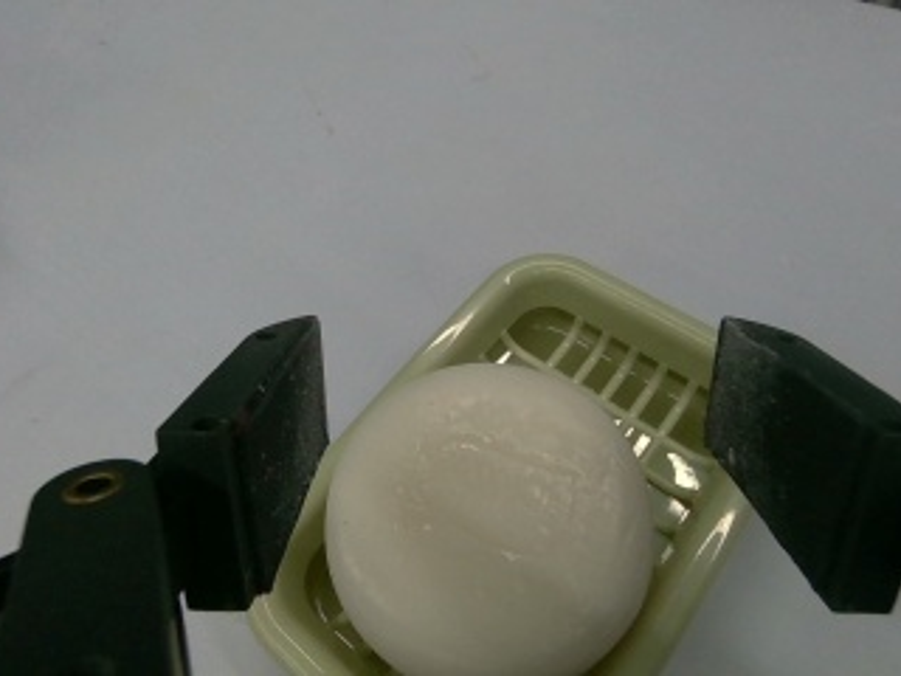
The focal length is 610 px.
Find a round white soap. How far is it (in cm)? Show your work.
Location: (491, 514)
Endpoints: (325, 519), (654, 519)
Size in pixels = 654 - 325 = 329 px
Actual size ≈ 6.4 cm
Distance = focal length * actual size / size in pixels = 610 * 6.4 / 329 = 11.9 cm
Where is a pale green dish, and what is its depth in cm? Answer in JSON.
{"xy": [575, 308], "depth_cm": 17.2}
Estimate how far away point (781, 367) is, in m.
0.08
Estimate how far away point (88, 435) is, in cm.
19.4
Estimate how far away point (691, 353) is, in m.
0.15
